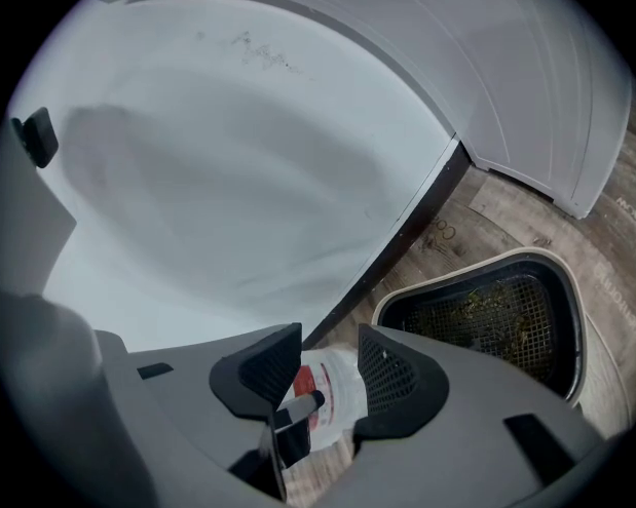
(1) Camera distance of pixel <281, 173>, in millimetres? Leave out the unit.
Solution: 228
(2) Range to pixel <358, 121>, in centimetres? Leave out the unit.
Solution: 19.1
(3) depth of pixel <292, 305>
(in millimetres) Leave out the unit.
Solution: 455
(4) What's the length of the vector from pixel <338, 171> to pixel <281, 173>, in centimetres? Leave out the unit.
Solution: 9.6
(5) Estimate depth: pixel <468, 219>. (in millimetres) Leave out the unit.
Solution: 251
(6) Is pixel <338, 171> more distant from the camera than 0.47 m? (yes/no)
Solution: No.
